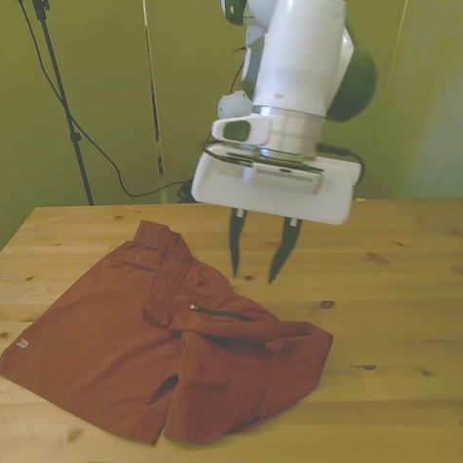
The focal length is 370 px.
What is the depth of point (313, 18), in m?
0.388
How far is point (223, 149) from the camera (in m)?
0.445
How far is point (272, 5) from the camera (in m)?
0.610
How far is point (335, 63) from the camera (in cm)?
41.4
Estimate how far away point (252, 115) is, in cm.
44.4
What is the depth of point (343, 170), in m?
0.452
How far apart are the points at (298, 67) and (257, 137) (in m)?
0.084
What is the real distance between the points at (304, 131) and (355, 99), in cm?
12.5
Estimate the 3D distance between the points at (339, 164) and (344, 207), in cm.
5.4
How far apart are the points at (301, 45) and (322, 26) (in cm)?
2.8
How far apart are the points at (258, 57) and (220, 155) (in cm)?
13.0
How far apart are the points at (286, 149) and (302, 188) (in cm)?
6.1
